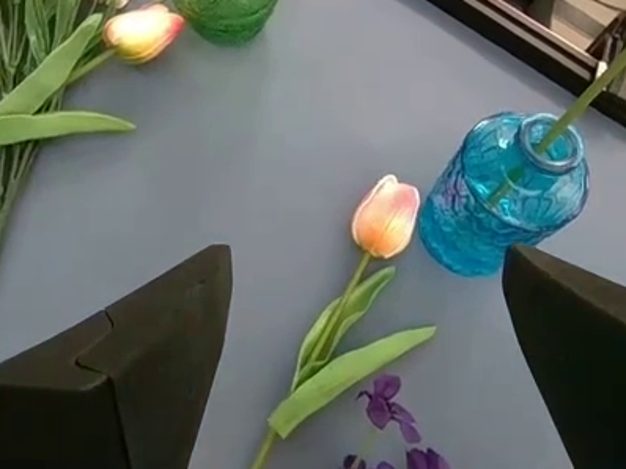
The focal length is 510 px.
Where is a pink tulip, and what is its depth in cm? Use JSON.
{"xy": [389, 206], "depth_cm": 28.4}
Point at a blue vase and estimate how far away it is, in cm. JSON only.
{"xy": [469, 227], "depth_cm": 25.6}
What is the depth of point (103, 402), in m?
0.06
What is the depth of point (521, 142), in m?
0.22
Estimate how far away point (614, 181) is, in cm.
33.5
